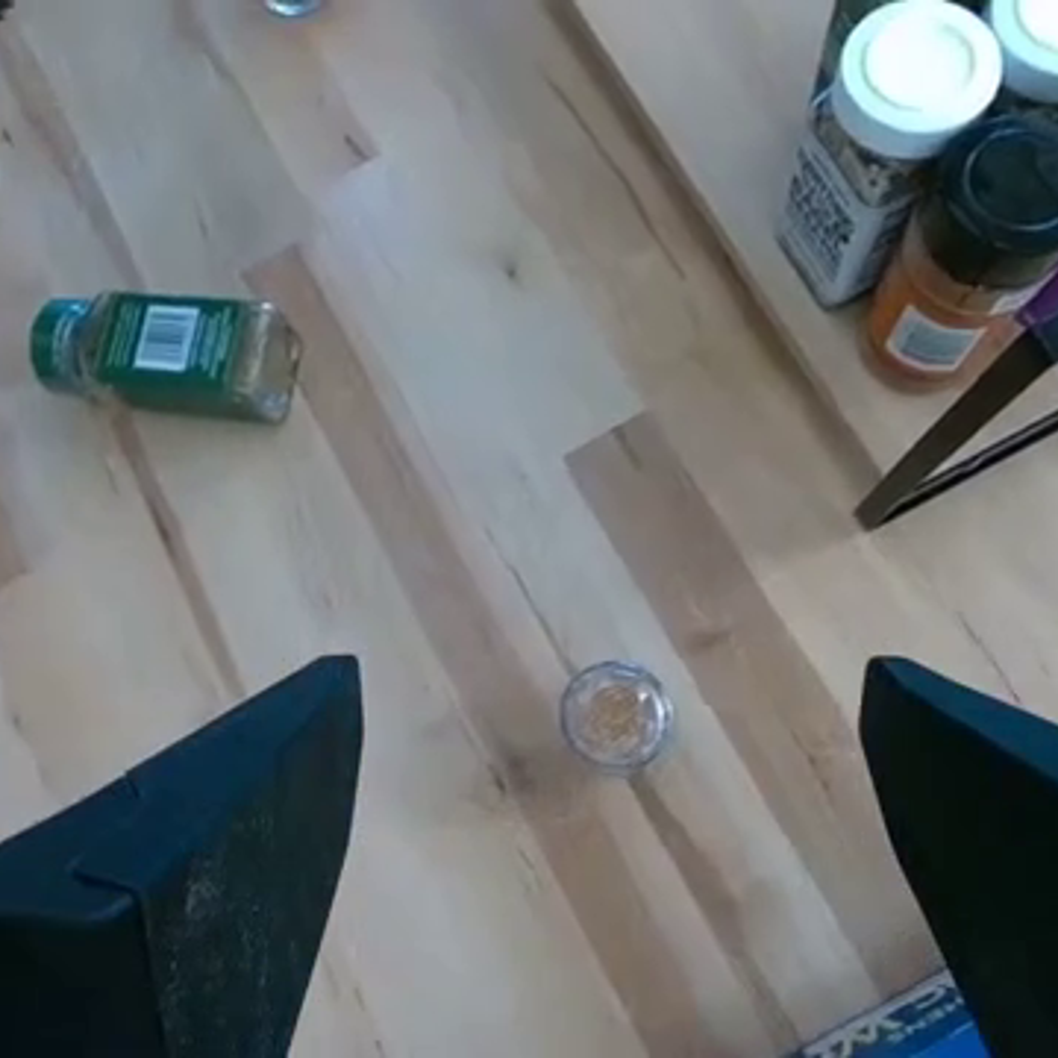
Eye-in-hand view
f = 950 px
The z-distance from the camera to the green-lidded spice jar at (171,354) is 400 millimetres.
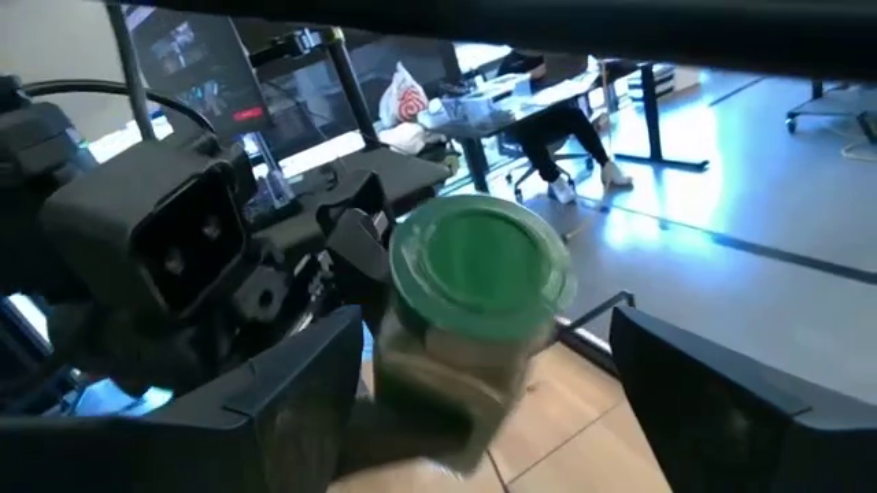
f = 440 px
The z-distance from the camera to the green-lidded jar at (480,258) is 109 millimetres.
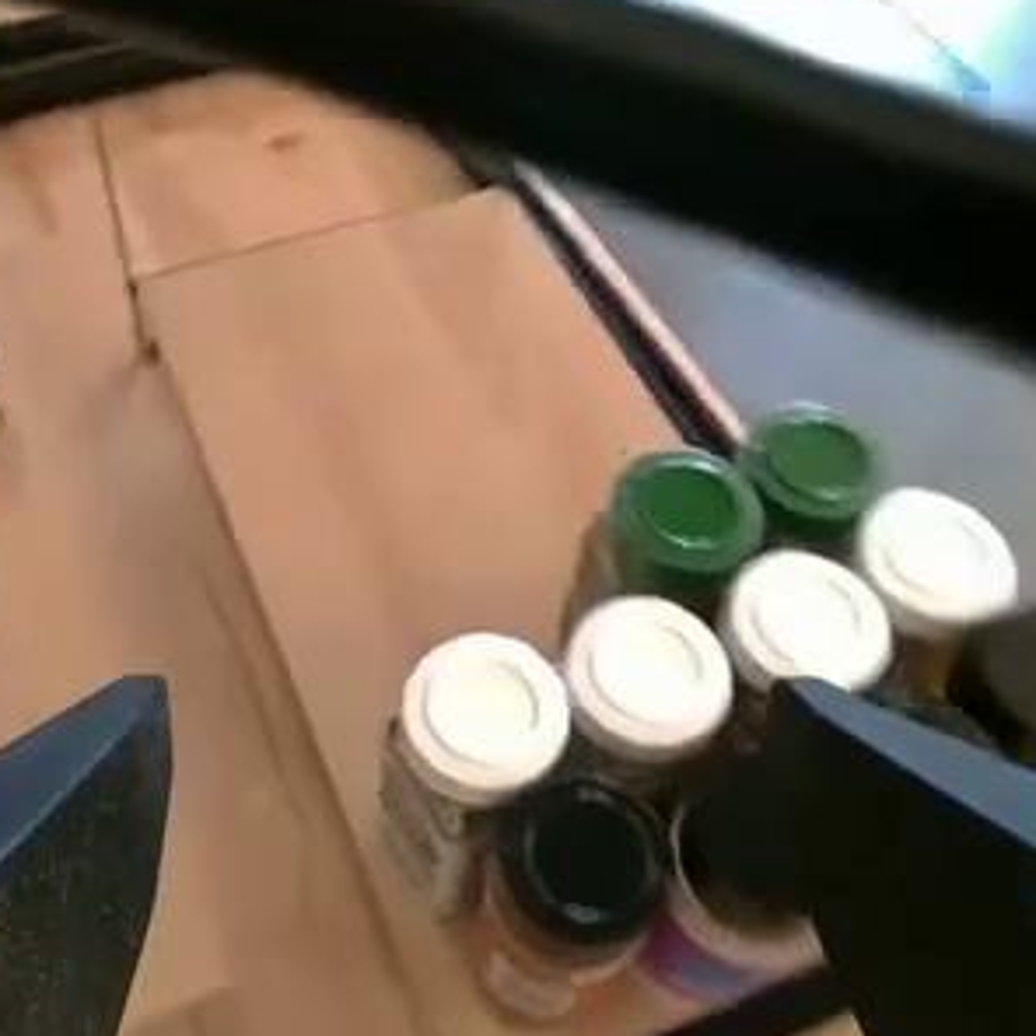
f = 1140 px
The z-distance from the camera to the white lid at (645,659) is 312 millimetres.
